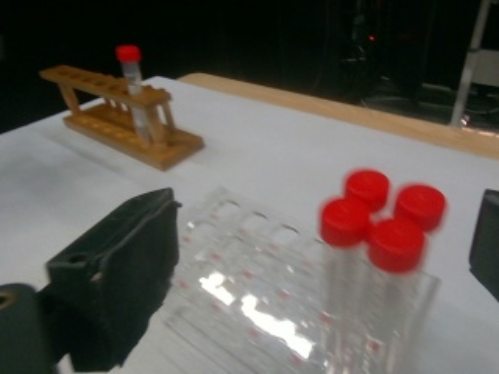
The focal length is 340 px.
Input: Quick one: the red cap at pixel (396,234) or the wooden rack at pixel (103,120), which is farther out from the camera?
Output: the wooden rack
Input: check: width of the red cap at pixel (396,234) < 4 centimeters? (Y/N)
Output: Y
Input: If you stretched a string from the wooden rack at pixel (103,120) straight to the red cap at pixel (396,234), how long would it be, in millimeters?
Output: approximately 495 millimeters
